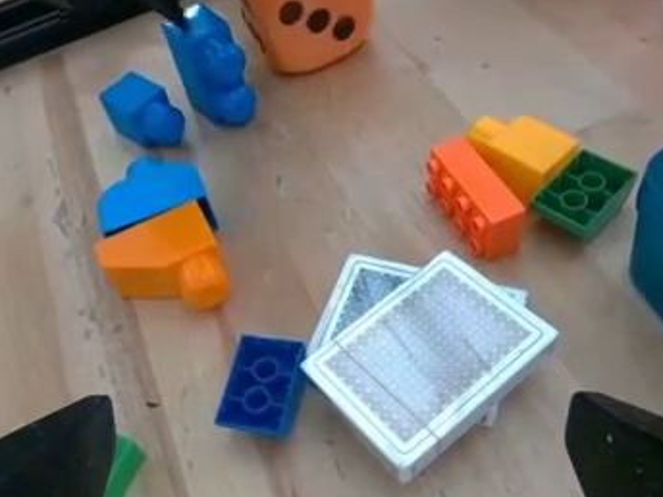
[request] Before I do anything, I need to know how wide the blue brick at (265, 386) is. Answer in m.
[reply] 0.035
